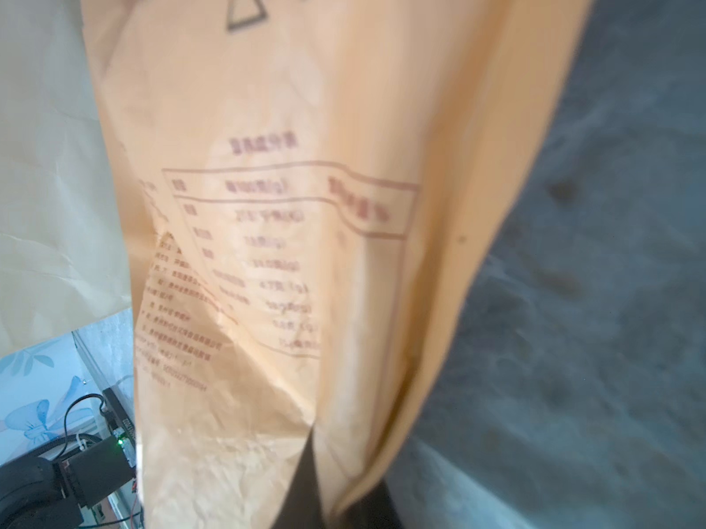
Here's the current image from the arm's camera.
more distant: the spot at pixel (95,312) or the spot at pixel (13,239) - the spot at pixel (95,312)
camera depth of the spot at pixel (175,40) - 6.7 centimetres
est. distance the spot at pixel (373,498) to the spot at pixel (144,51) - 11.4 centimetres
the spot at pixel (144,51) range from camera - 7.4 centimetres
spatial distance the spot at pixel (13,239) to the spot at pixel (138,53) - 15.4 centimetres
